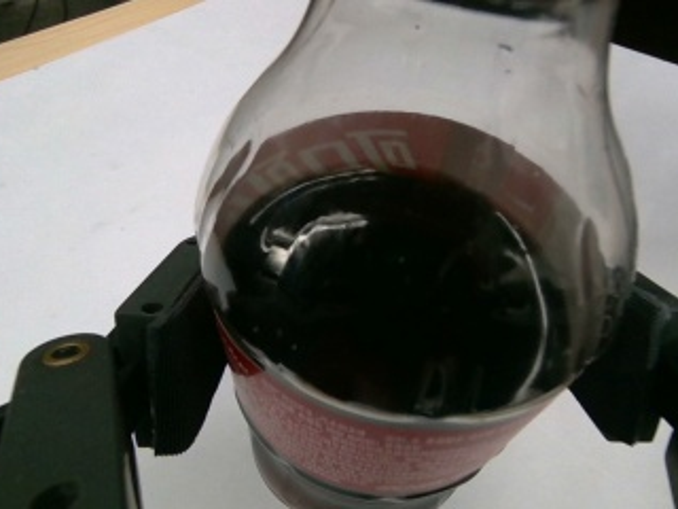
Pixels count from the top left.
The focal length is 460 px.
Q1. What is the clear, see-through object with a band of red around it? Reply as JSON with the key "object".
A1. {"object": "bottle"}

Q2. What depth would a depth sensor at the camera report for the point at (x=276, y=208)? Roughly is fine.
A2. Close to 0.07m.

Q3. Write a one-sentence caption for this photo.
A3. A robotic gripper holds a clear bottle partly filled with dark liquid above a white surface.

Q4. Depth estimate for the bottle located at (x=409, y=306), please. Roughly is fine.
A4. About 0.07m.

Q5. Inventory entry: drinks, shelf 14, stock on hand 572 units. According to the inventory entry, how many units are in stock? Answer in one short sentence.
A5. The entry lists 572 units in stock.

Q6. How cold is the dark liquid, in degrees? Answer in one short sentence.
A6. The photo can't show the liquid's temperature, so I can't tell.

